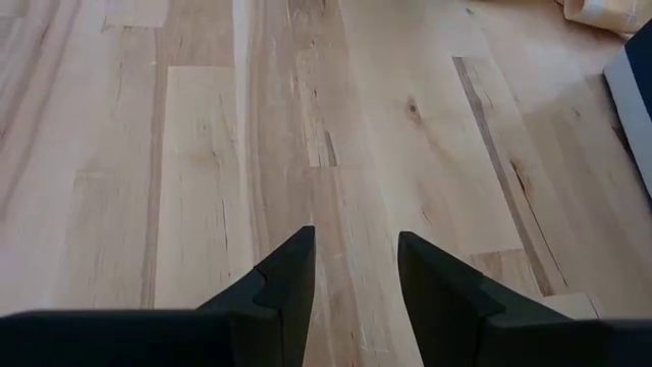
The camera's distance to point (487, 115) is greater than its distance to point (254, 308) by twenty centimetres.
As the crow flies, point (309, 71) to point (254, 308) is twenty-one centimetres.
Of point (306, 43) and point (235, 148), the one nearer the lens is point (235, 148).
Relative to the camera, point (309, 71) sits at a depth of twenty-four centimetres.
